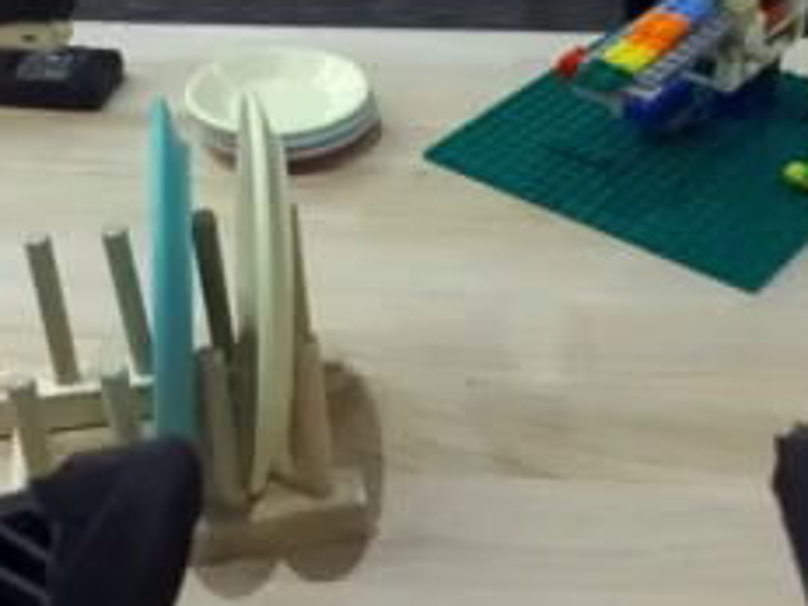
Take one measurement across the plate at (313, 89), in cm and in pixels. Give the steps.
Physical span ≈ 8.0 cm
Edge pixels: (187, 94), (369, 94)
Span in the image = 369 - 187 = 182 px
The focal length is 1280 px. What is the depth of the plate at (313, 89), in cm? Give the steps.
Depth = focal length · physical span / span in the image = 1280 · 8.0 / 182 = 56.3 cm
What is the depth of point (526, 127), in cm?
56.5
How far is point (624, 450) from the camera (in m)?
0.412
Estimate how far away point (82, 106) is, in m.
0.583
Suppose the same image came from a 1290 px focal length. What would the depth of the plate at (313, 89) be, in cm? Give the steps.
Depth = focal length · physical span / span in the image = 1290 · 8.0 / 182 = 56.7 cm
